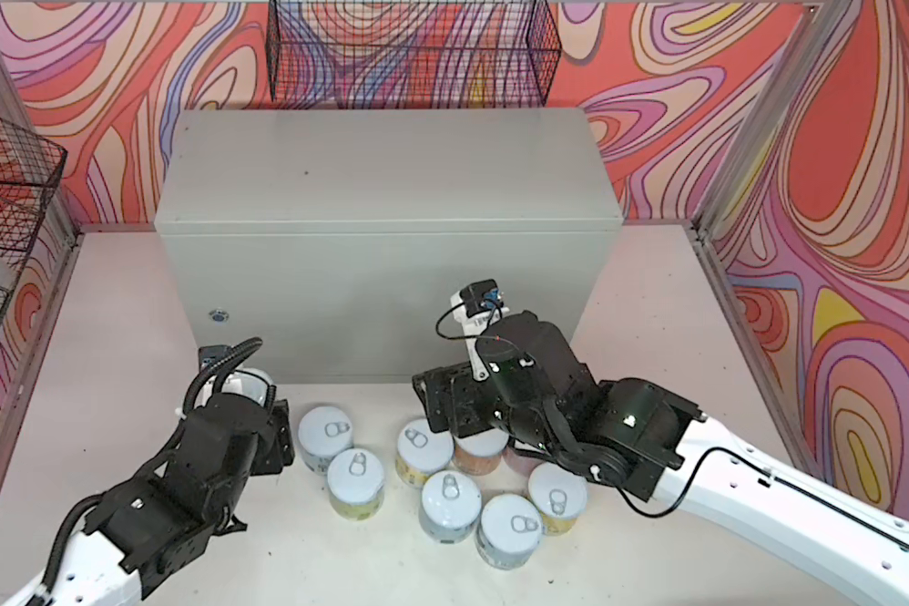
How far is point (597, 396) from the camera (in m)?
0.562
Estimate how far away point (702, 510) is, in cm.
49.0
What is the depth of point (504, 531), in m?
0.824
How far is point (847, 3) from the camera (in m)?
0.926
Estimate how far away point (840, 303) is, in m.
0.933
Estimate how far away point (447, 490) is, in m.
0.852
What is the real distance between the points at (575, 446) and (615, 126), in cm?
78.1
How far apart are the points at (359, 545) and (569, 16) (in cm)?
81.1
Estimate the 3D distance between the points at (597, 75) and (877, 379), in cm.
57.5
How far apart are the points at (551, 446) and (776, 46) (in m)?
0.825
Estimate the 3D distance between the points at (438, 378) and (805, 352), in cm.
69.6
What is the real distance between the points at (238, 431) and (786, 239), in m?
0.945
